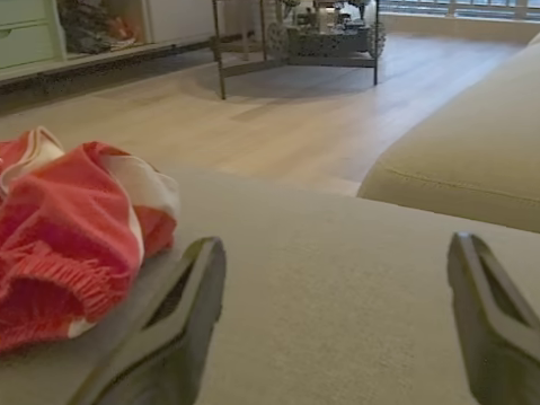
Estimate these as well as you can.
Is the spot at (288, 201) at less than 100 cm from the camera? -> yes
Is the spot at (319, 237) at less than 20 cm from the camera? -> no
Is the spot at (351, 3) at less than 400 cm from the camera? -> yes
Is the spot at (71, 308) at less than 10 cm from the camera? -> no
Is the spot at (508, 308) at less than 20 cm from the camera? -> yes
Is the spot at (268, 90) at less than 500 cm from the camera? -> yes
Depth reading at the spot at (251, 68) (cm)? -> roughly 248.6 cm
What's the as-the-crow-flies distance from the spot at (71, 308) to the spot at (288, 201) (cm)? -> roughly 25.1 cm
